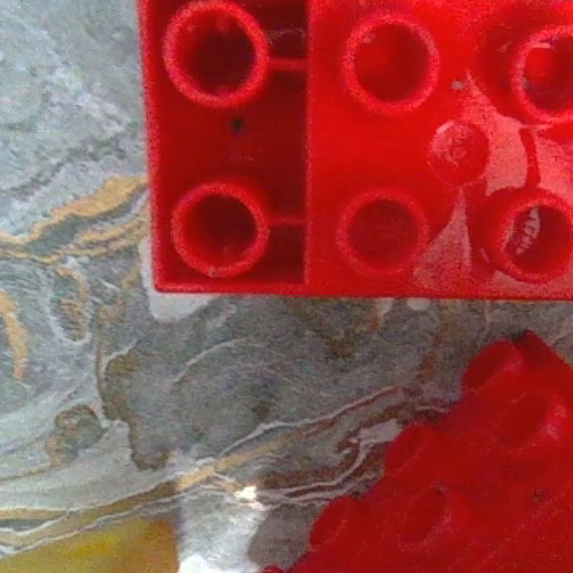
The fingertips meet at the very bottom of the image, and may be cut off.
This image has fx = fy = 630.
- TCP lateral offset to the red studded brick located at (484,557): 0.9 cm to the right
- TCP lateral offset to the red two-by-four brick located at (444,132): 0.5 cm to the right
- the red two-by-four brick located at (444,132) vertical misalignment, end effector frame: 6.1 cm up
